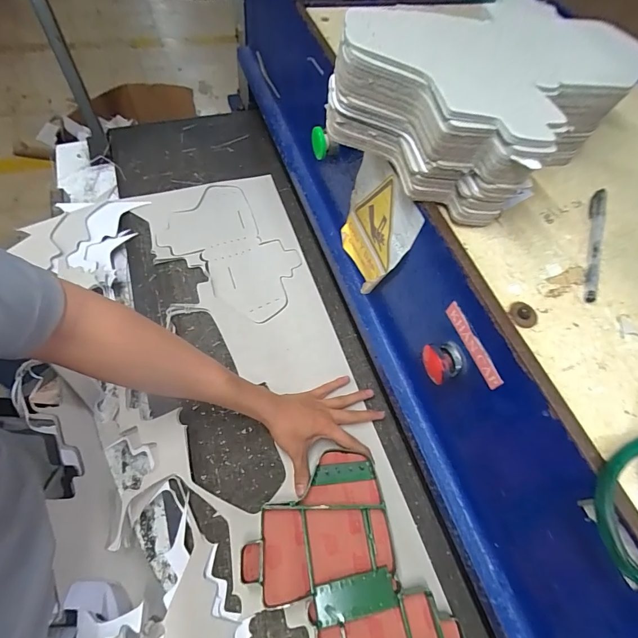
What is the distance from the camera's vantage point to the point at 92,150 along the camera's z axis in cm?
79.7

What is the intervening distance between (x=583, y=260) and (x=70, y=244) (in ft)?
2.500

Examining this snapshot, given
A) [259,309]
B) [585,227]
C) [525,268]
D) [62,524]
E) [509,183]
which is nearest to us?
[509,183]

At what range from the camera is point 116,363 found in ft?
1.226

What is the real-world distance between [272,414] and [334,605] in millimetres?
231

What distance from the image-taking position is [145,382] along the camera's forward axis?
0.401m

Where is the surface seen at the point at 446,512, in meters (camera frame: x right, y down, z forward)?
(0.141, 0.212, 0.401)

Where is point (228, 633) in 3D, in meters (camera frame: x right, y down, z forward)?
(-0.105, 0.365, 0.422)

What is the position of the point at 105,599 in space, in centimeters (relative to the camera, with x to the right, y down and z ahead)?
(-24.3, 31.9, 41.4)

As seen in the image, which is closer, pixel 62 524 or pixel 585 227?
pixel 585 227

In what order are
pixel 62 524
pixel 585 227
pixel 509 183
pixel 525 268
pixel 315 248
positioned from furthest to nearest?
pixel 315 248 → pixel 62 524 → pixel 585 227 → pixel 525 268 → pixel 509 183

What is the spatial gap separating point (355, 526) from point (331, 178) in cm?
47.7

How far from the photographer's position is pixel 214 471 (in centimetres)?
51.0

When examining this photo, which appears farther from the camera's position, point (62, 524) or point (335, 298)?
point (335, 298)

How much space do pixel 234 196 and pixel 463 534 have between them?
2.257ft

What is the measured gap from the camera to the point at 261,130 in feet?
2.812

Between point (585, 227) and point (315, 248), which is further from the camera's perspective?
point (315, 248)

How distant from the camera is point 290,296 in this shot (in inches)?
25.71

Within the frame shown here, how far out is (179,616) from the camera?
414 mm

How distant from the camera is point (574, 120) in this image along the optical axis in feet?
1.149

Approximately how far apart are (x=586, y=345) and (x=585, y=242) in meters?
0.114

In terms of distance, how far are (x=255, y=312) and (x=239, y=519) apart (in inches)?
12.31

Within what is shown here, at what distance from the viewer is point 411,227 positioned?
1.174ft
